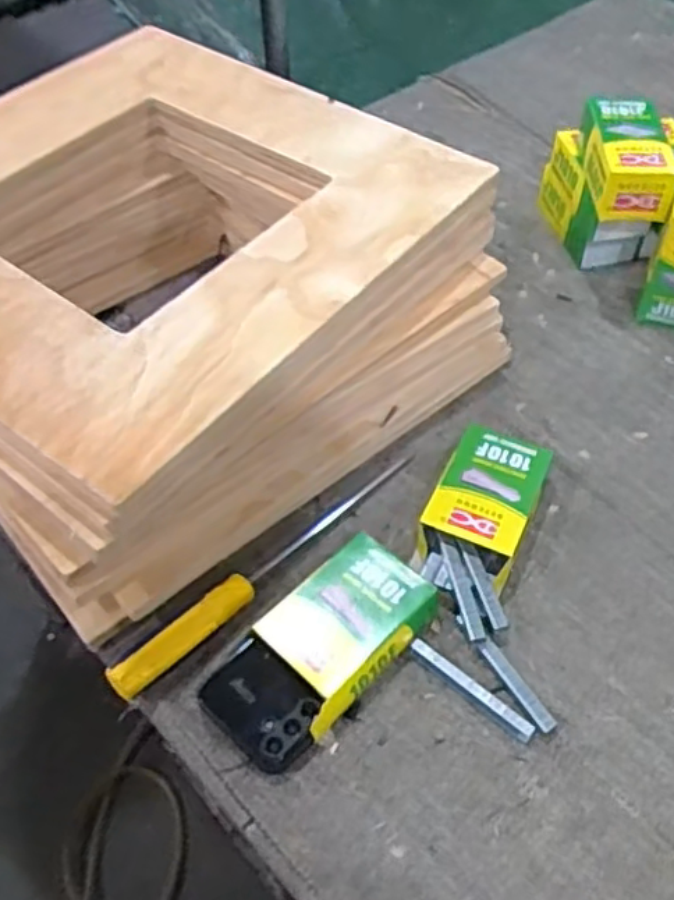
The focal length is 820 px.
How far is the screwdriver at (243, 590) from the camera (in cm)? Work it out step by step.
Edges: (113, 690), (412, 458)
True size across the line of sight ≈ 28.4 cm
Size in the image = sqrt((412 - 113)^2 + (690 - 458)^2) = 378 px
Depth = focal length * true size / size in the image = 820 * 28.4 / 378 = 61.6 cm
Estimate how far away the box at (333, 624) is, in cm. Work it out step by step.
Edges: (438, 592), (309, 730)
True size across the line of sight ≈ 13.2 cm
Size in the image = sqrt((438 - 309)^2 + (730 - 592)^2) = 189 px
Depth = focal length * true size / size in the image = 820 * 13.2 / 189 = 57.3 cm
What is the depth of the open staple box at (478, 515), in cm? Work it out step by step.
Edges: (477, 424), (422, 561)
True size across the line of sight ≈ 11.6 cm
Size in the image = sqrt((477 - 422)^2 + (561 - 424)^2) = 148 px
Depth = focal length * true size / size in the image = 820 * 11.6 / 148 = 64.3 cm
